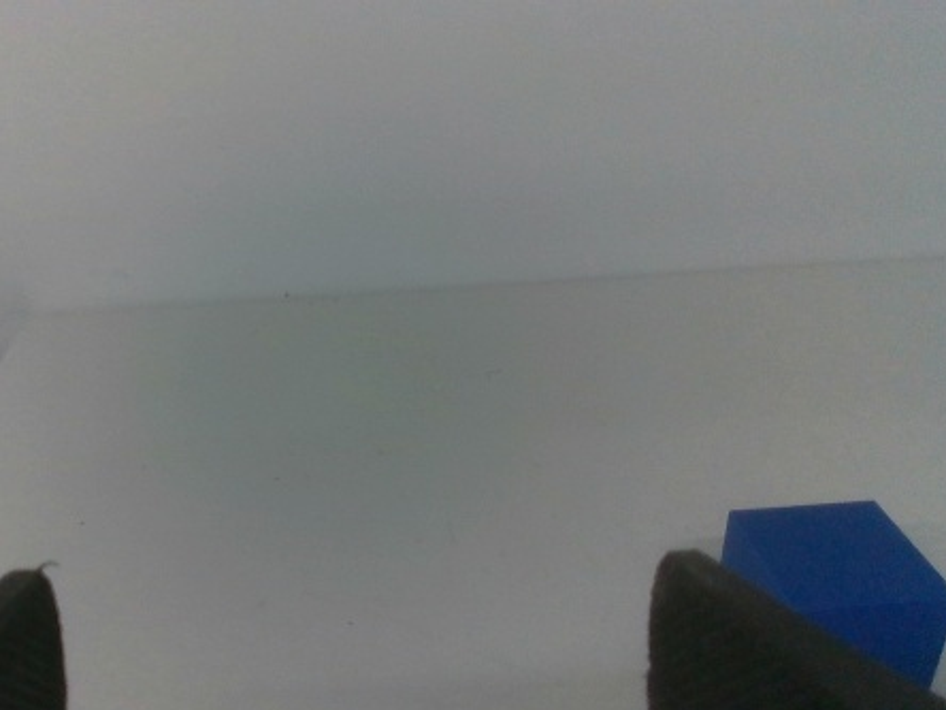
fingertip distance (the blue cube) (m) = 0.235
